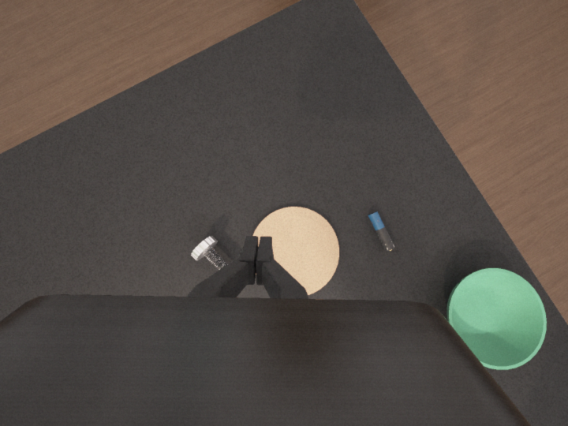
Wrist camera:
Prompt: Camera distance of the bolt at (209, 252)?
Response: 228 mm

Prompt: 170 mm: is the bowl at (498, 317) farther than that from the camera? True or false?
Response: True

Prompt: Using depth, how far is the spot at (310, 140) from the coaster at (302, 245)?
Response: 124 mm

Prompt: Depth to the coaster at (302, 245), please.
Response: 243 mm

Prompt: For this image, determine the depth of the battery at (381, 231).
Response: 239 mm

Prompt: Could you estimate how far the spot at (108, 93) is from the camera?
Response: 1155 mm

